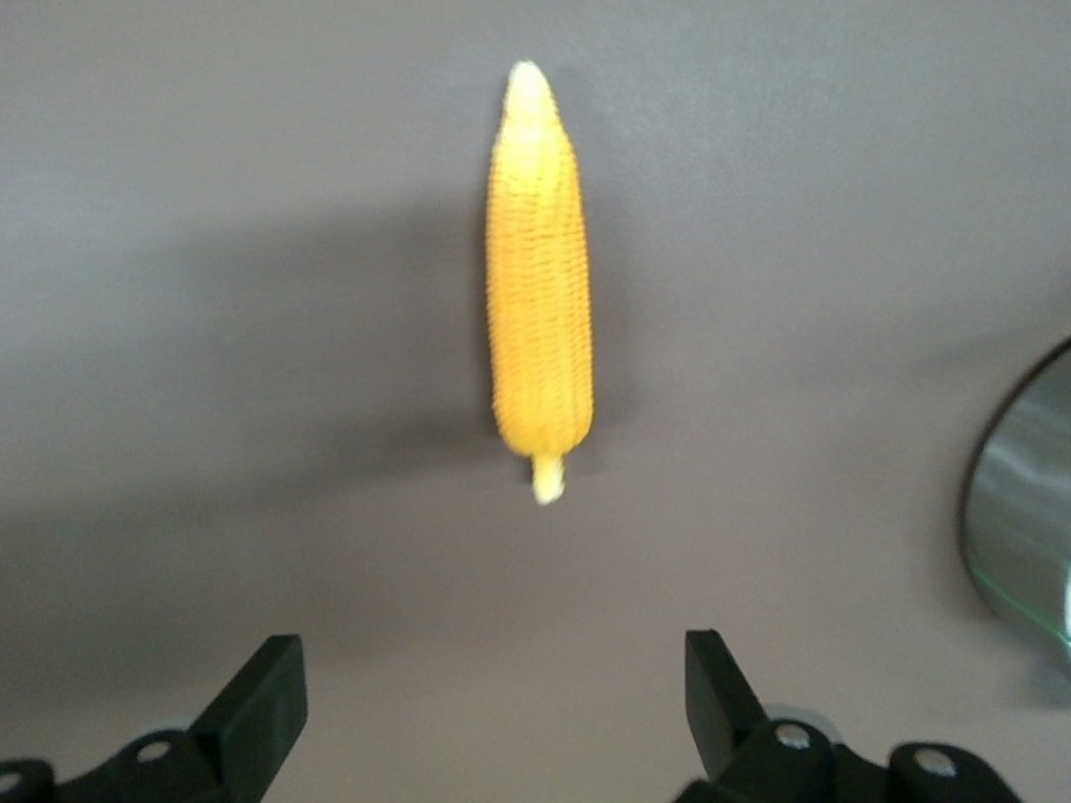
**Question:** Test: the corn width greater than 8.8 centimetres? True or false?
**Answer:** False

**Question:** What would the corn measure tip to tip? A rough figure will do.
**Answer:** I make the corn about 21 centimetres.

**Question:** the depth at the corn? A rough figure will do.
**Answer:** Maybe 28 centimetres.

